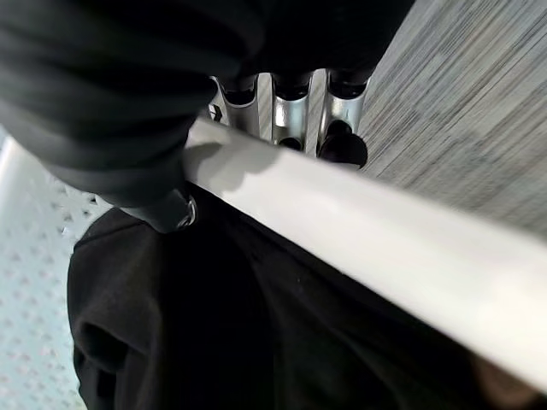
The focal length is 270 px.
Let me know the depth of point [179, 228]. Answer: 12.0 centimeters
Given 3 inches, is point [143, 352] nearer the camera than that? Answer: No
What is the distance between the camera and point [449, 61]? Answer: 63.3 centimeters
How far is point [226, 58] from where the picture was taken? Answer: 6.9 centimeters
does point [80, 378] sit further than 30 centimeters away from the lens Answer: No
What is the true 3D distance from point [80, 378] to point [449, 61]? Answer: 85.7 centimeters
